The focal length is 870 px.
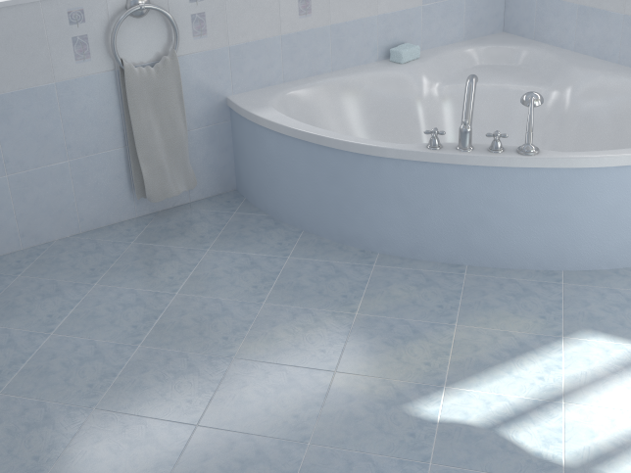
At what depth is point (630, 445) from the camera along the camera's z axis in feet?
7.93

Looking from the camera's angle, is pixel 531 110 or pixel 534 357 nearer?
pixel 534 357

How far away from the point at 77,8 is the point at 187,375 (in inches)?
58.8

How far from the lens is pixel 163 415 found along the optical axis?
2.56 meters

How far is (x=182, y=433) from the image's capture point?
249 cm

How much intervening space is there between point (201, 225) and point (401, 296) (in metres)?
0.98

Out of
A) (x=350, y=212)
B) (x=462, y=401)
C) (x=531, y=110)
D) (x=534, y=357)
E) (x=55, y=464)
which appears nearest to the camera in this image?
(x=55, y=464)

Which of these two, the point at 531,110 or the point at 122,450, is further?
the point at 531,110

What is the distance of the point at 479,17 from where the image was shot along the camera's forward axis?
4288mm

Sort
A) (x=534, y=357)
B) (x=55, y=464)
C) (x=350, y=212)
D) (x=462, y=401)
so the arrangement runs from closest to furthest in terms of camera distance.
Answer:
1. (x=55, y=464)
2. (x=462, y=401)
3. (x=534, y=357)
4. (x=350, y=212)

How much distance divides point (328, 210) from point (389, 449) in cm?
122

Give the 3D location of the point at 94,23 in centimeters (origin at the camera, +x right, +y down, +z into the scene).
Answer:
(-86, -83, 329)

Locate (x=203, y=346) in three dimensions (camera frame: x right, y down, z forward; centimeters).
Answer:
(-37, 36, 287)

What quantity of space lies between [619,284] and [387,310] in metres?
0.82

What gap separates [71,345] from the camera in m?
2.89

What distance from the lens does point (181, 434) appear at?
2488mm

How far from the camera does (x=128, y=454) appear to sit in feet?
7.93

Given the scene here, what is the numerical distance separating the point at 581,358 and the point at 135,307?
149 cm

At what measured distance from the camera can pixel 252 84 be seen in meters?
3.77

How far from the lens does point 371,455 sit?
240cm

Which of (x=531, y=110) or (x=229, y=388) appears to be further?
(x=531, y=110)

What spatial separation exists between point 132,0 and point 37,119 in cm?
60

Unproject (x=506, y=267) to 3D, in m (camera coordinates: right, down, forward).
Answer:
(0.69, 0.11, 3.24)
